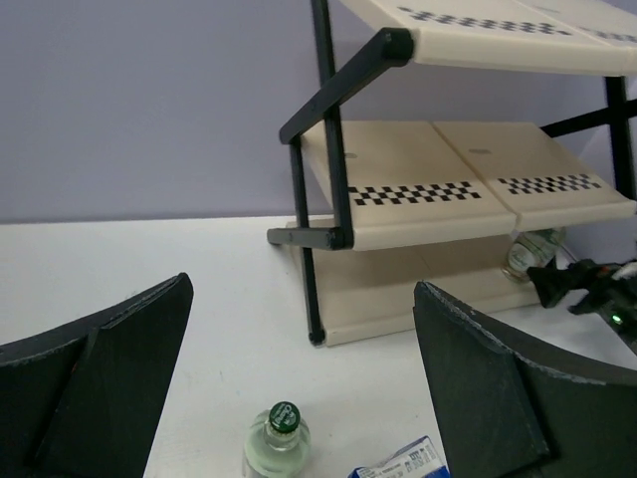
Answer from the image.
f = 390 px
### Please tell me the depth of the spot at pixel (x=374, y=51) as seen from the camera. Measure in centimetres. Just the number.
28.9

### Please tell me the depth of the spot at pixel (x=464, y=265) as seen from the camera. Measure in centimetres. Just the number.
72.2

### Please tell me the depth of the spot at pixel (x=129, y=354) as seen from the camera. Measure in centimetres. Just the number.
10.2

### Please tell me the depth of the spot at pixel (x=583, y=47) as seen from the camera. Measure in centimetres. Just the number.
33.5

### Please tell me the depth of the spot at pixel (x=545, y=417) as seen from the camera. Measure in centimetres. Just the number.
6.3

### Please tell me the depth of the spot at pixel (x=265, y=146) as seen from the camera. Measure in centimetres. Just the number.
66.2

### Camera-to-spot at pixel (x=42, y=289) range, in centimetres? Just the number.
56.7

